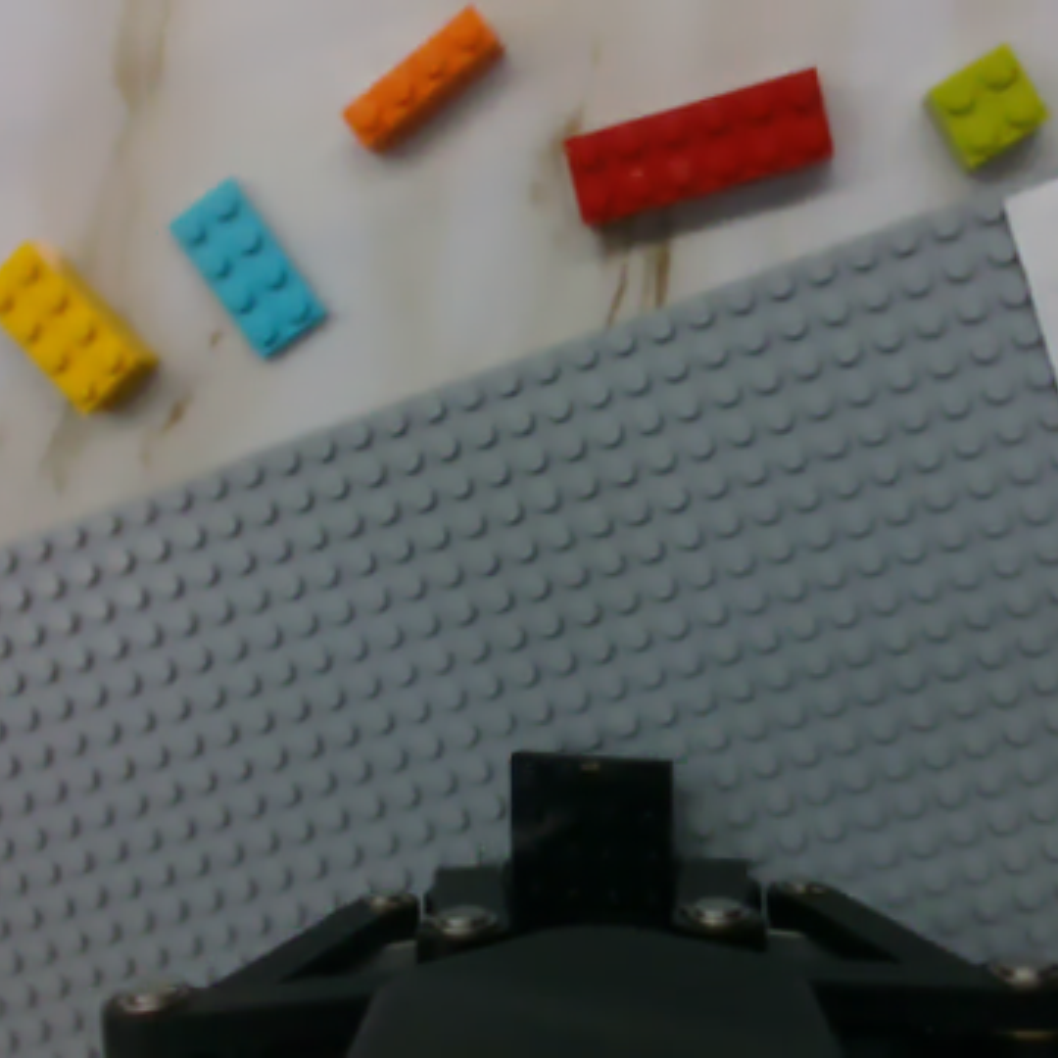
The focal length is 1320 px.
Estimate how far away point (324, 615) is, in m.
0.269
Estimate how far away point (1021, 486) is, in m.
0.251
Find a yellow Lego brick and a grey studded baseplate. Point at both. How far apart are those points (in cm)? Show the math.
Yellow Lego brick: pixel (80, 342), depth ≈ 26.1 cm
Grey studded baseplate: pixel (718, 545), depth ≈ 25.9 cm
Gap in the image plane ≈ 13.1 cm
Depth gap = 26.1 - 25.9 = 0.2 cm
Straight-line distance = sqrt(gap in the image plane^2 + depth gap^2) = sqrt(13.1^2 + 0.2^2) = 13.1 cm
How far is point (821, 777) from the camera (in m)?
0.260
